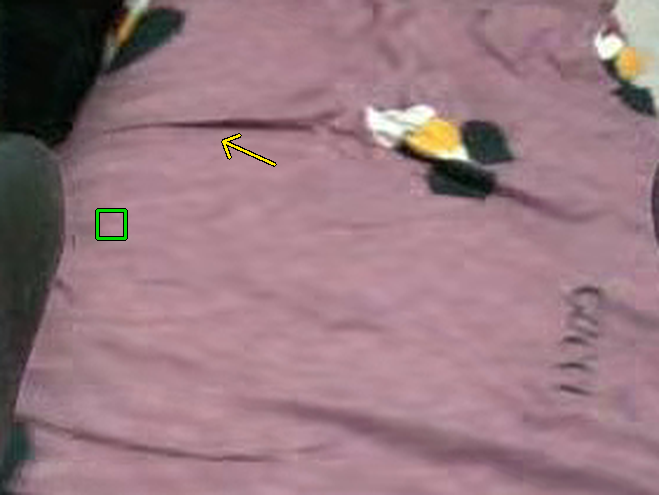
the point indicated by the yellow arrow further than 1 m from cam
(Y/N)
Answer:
N
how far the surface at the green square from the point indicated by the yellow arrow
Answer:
I'd say 0.130 m.
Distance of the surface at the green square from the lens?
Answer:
Depth: 0.635 m.
